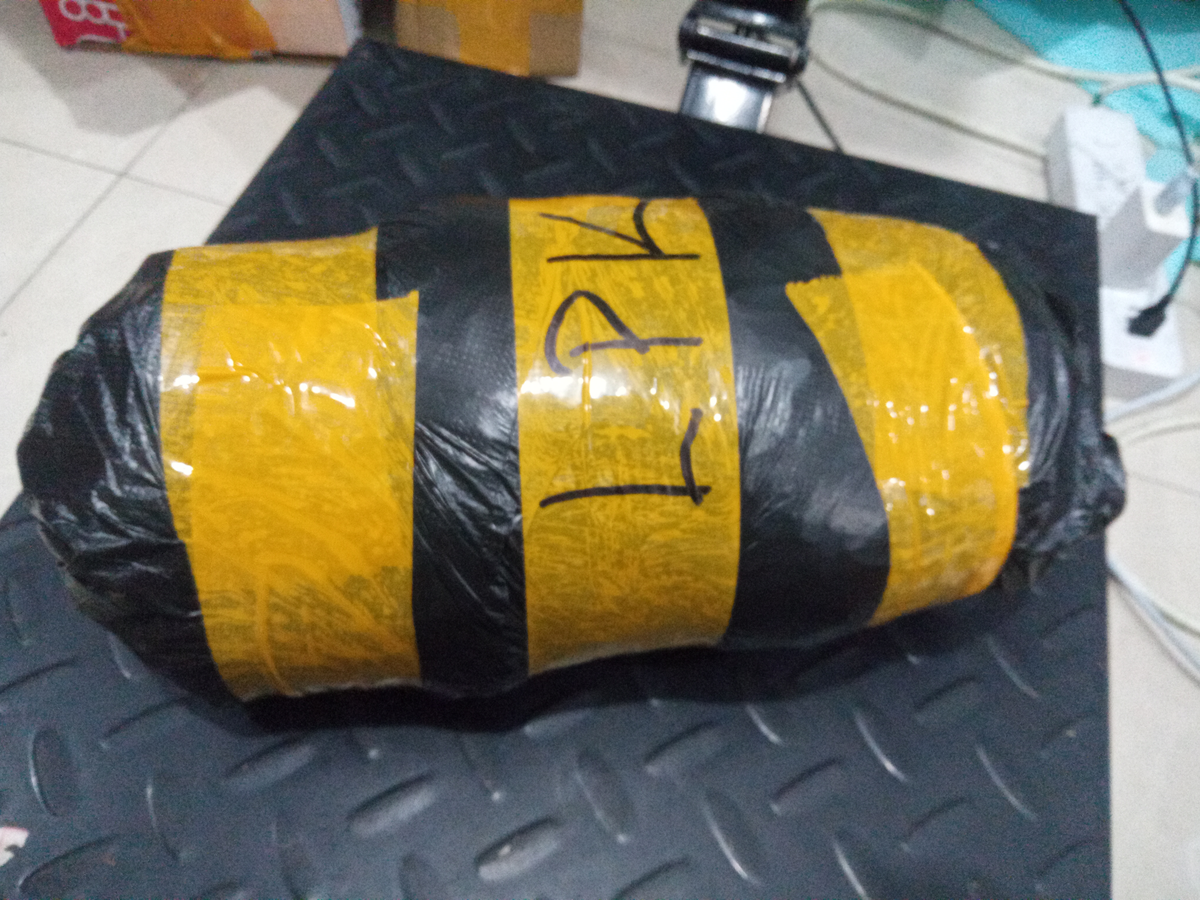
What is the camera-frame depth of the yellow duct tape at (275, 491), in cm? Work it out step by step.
Edges: (287, 242), (290, 694)
Real size across the view ≈ 11.4 cm
Apparent size = √((290 − 287)² + (694 − 242)²) = 452 px
Focal length ≈ 970 px
Depth = focal length × real size / apparent size = 970 × 11.4 / 452 = 24.5 cm
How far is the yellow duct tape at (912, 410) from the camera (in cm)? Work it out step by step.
Edges: (865, 215), (964, 597)
Real size across the view ≈ 10.8 cm
Apparent size = √((964 − 865)² + (597 − 215)²) = 395 px
Depth = focal length × real size / apparent size = 970 × 10.8 / 395 = 26.5 cm
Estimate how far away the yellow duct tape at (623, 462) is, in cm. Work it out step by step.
Edges: (620, 195), (635, 651)
Real size across the view ≈ 11.9 cm
Apparent size = √((635 − 620)² + (651 − 195)²) = 456 px
Depth = focal length × real size / apparent size = 970 × 11.9 / 456 = 25.3 cm
